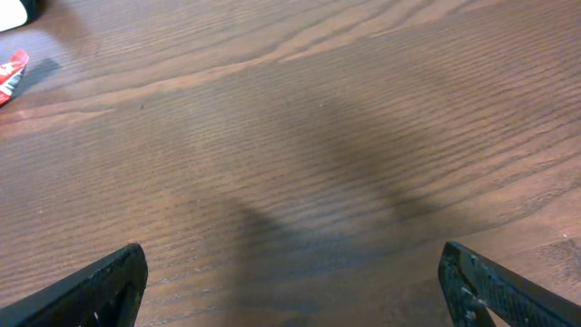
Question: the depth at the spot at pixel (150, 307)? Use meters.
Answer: About 0.154 m.

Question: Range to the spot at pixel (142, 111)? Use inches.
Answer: 9.2 in, roughly.

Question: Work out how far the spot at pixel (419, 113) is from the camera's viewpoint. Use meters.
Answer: Around 0.192 m.

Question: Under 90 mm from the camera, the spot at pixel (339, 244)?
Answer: no

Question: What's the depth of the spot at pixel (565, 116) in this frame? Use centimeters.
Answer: Roughly 17.6 cm.

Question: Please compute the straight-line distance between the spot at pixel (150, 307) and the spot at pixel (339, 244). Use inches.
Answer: Around 4.2 in, point to point.

